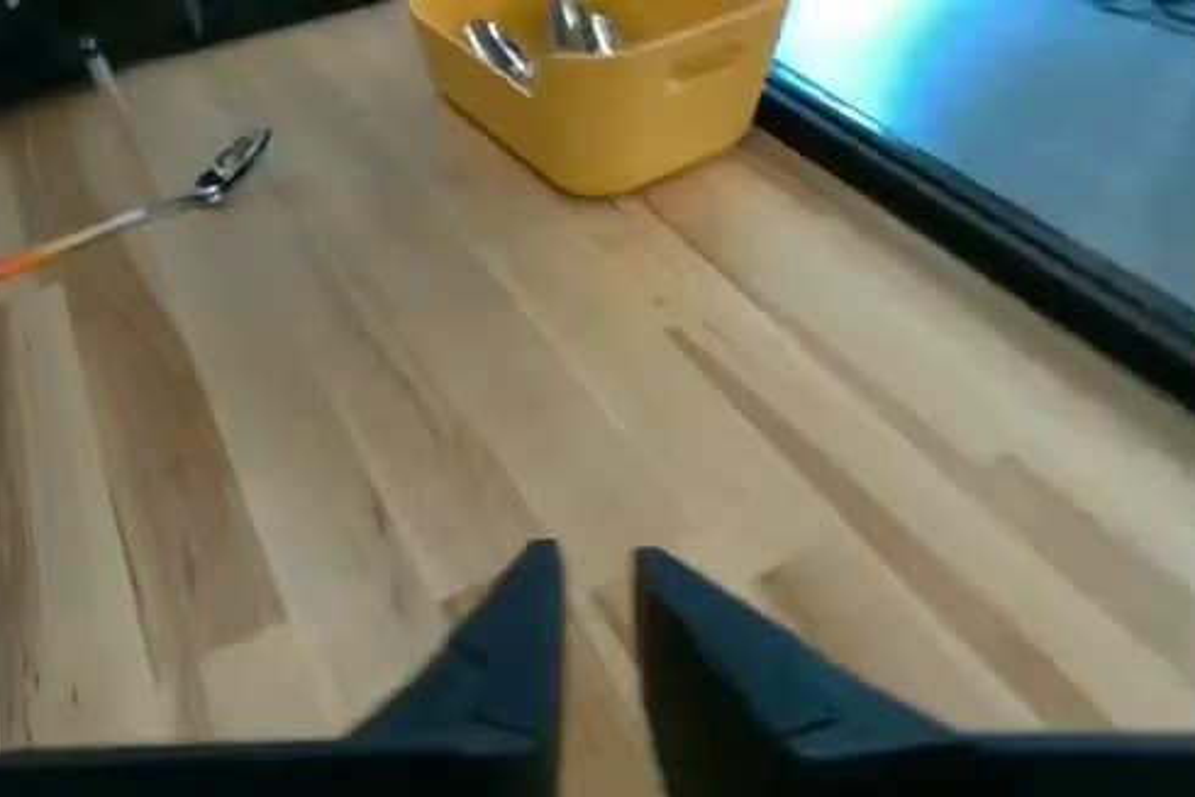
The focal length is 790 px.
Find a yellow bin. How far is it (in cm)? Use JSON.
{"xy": [598, 88], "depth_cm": 34.5}
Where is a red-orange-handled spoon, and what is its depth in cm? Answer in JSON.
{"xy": [113, 220], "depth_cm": 40.7}
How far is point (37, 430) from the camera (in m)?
0.314
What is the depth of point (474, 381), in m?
0.321
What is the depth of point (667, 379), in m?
0.318
